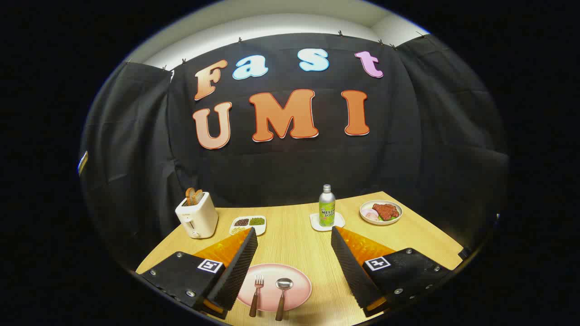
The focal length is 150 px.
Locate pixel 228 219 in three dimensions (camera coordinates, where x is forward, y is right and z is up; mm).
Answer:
(673, -335, -297)

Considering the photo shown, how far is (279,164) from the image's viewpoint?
2.772 ft

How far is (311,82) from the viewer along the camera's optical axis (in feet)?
2.273

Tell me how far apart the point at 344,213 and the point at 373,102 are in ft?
2.461

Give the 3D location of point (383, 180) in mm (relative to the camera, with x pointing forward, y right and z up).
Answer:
(860, 599, -86)

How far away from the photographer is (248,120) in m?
0.768

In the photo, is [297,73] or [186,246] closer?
[186,246]

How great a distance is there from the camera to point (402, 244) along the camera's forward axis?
0.345m

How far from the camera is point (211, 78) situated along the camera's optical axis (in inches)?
26.28

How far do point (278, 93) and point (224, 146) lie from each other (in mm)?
477

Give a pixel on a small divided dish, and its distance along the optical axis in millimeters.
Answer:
(248, 223), 610 millimeters

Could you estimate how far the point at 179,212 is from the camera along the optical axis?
0.435 meters

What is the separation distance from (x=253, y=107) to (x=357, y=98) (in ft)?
1.969

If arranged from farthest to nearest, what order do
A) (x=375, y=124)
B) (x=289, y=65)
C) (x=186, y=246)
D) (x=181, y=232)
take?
(x=375, y=124), (x=289, y=65), (x=181, y=232), (x=186, y=246)

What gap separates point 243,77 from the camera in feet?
2.221

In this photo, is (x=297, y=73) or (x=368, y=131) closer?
(x=297, y=73)

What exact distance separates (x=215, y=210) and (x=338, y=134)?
81.1cm

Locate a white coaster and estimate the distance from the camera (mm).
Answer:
[340, 222], 578 mm

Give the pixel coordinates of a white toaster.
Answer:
[197,219]

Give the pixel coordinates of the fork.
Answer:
(256, 295)

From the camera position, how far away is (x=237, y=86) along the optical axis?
2.290 feet

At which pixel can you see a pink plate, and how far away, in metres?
(297, 278), 0.307 metres

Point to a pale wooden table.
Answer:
[299,244]
